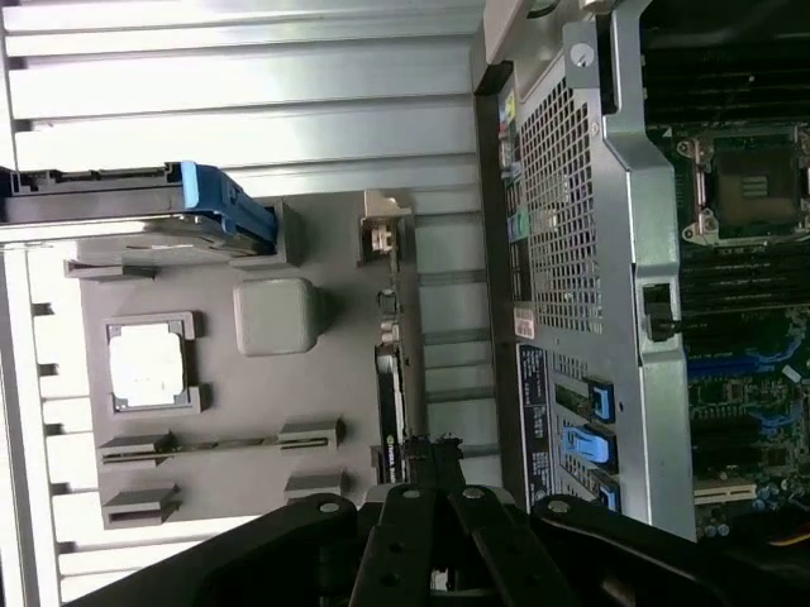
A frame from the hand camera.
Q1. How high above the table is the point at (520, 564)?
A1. 25.5cm

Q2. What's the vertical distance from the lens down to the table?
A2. 33.1cm

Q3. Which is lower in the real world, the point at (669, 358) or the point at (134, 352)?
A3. the point at (134, 352)

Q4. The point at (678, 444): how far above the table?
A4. 16.4cm

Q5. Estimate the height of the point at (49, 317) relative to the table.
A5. 0.0cm

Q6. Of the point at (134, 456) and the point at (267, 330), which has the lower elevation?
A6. the point at (134, 456)

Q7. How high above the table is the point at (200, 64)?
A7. 0.0cm

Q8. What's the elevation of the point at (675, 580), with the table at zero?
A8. 25.2cm

